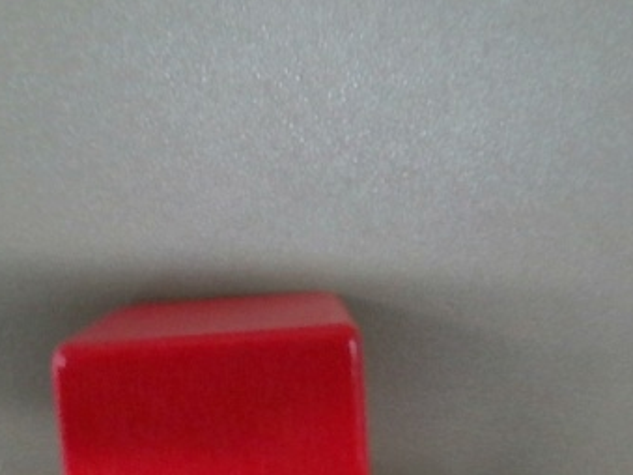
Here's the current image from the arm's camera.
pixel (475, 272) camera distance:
0.16m
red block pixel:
(215, 464)
